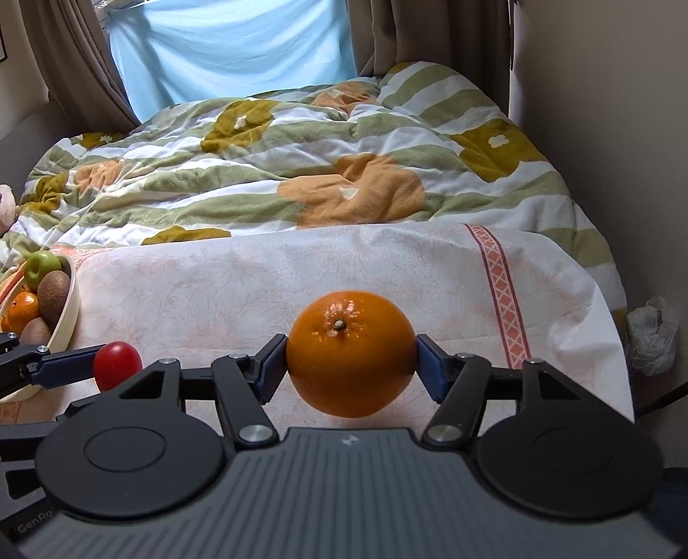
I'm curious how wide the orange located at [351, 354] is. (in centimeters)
I'd put it at 5.2 centimeters.
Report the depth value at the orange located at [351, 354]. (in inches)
4.5 inches from the camera.
